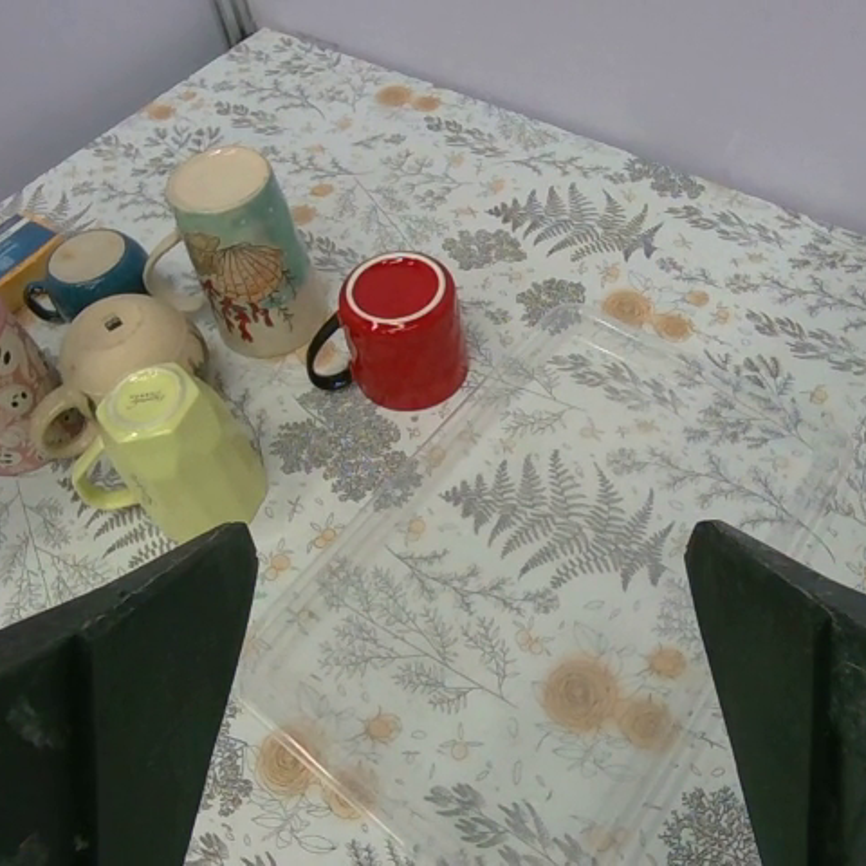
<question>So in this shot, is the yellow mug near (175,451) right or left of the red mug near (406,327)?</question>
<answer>Left</answer>
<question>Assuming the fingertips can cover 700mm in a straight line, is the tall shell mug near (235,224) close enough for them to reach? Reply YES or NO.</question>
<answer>YES</answer>
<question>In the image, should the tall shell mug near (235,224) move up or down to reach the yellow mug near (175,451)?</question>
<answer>Down</answer>
